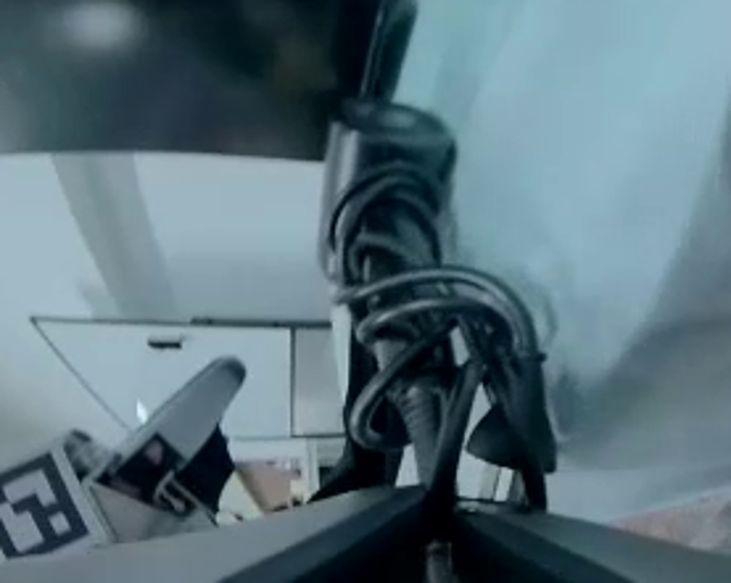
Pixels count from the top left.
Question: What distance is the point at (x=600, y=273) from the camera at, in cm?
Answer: ~11.6 cm

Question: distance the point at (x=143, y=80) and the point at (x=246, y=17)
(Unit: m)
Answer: ~0.112 m

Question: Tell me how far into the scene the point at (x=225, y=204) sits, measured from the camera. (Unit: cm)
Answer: ~124.8 cm

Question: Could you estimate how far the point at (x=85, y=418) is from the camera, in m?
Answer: ~2.330 m

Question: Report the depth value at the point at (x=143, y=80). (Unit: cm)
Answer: ~31.7 cm

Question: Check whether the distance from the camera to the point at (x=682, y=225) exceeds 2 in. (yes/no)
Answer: Yes

